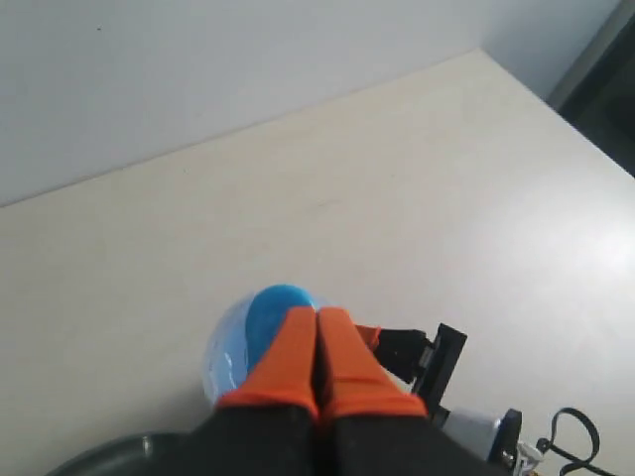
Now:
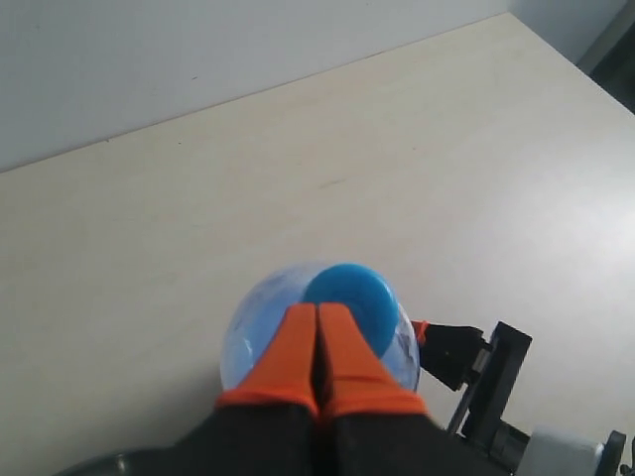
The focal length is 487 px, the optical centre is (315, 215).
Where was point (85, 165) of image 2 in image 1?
[110, 216]
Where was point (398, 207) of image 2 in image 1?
[375, 249]
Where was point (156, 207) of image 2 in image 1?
[169, 251]
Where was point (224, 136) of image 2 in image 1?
[226, 190]
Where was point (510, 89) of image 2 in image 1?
[471, 147]
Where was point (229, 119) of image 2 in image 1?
[230, 176]
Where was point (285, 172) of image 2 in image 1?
[278, 219]
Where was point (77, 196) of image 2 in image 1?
[103, 242]
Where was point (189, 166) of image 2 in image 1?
[196, 215]
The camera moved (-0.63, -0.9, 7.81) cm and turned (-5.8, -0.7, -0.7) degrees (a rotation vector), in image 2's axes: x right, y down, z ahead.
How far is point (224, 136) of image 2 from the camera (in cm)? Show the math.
Same point in image 1: (226, 190)
Lens distortion: small
With the camera's turn undone = (226, 190) rotated by (5.8, 0.7, 0.7) degrees = (232, 139)
Parallax in x = 232 - 224 = 8 px, too small to triangulate
Depth by eye ≈ 46.1 cm
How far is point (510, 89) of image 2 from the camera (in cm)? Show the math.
Same point in image 1: (471, 147)
Lens distortion: small
With the camera's turn undone = (471, 147) rotated by (5.8, 0.7, 0.7) degrees = (482, 97)
Parallax in x = 482 - 510 = -28 px
Pixels from centre = 482 - 315 = 167 px
Depth = (focal length · move right - pixels from centre · move ahead) / parallax = (487 · (-0.63) - 167 · 7.81) / (-28) = (-306.81 - 1304.27) / (-28) = -1611.08 / (-28) = 57.5 cm
